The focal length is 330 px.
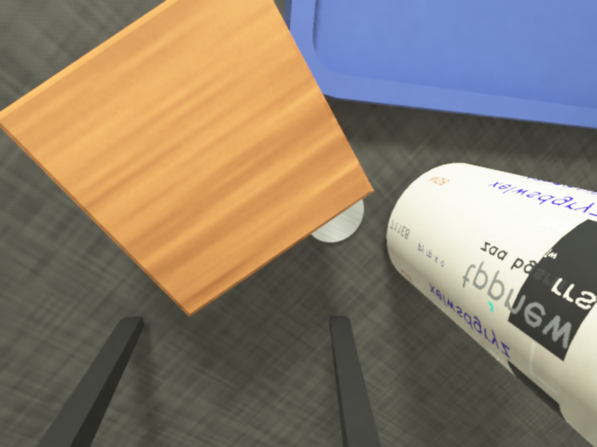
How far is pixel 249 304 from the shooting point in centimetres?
13.2

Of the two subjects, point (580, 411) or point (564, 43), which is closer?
point (580, 411)

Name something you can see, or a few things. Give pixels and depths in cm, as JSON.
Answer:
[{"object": "block", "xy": [194, 143], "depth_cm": 6.1}]

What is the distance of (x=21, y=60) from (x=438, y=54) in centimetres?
12.8

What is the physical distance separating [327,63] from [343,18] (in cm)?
1.4

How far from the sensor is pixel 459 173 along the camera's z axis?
0.114 meters

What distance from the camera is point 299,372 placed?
149 millimetres

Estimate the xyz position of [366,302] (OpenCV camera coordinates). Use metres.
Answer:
(0.030, 0.035, 0.145)

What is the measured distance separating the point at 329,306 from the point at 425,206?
59 mm

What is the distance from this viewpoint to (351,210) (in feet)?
0.414

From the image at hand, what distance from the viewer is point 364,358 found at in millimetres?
156

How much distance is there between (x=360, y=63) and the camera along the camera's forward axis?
108 millimetres

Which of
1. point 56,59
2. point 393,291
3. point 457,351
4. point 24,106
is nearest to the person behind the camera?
point 24,106

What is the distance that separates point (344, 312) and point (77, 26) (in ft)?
0.443

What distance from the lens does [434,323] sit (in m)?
0.159

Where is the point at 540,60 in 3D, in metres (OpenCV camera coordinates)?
(0.091, -0.061, 0.123)

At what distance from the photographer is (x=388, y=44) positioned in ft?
0.356

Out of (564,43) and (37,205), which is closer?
(37,205)
